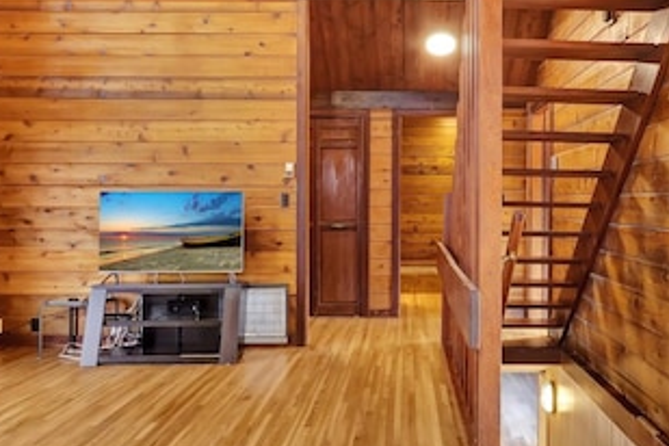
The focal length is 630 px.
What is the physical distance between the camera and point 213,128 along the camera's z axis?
551 cm

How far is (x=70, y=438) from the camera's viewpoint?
135 inches

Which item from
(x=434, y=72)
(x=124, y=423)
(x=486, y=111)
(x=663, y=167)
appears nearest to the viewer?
(x=486, y=111)

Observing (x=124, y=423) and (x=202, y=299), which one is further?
(x=202, y=299)

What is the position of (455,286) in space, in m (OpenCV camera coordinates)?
(0.65, 0.33, 3.24)

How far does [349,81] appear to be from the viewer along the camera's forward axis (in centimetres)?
704

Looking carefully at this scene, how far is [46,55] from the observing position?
5.66m

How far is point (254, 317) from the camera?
5498 millimetres

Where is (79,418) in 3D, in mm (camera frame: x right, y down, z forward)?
(-1379, 1078, 3741)

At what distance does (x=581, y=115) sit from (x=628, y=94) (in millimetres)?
1610

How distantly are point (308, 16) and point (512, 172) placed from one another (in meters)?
2.87

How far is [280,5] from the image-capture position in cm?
542

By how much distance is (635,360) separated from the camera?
339 cm

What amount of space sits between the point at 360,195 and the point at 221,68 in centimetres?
227

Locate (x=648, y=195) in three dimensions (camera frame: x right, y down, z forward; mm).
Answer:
(1697, -147, 3202)

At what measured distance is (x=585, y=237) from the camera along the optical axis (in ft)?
13.2

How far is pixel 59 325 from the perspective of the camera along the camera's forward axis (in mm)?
5691

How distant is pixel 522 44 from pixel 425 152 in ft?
22.5

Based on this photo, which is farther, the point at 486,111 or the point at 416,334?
the point at 416,334

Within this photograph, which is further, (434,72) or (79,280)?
(434,72)

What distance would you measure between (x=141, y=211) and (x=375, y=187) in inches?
108

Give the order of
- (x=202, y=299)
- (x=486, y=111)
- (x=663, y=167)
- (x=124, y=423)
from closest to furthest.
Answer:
(x=486, y=111) < (x=663, y=167) < (x=124, y=423) < (x=202, y=299)

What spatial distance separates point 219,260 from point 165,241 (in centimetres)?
44
